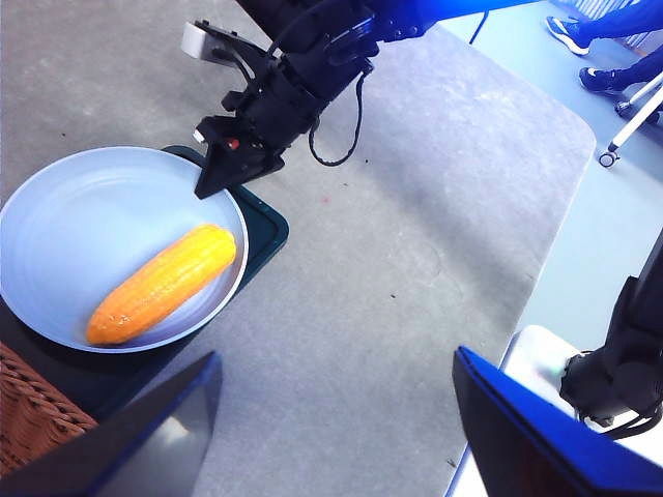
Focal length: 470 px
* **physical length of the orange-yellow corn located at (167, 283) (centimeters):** 15
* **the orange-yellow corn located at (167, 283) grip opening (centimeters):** 5
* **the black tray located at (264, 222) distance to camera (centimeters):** 50
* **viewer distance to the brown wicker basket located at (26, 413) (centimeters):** 30
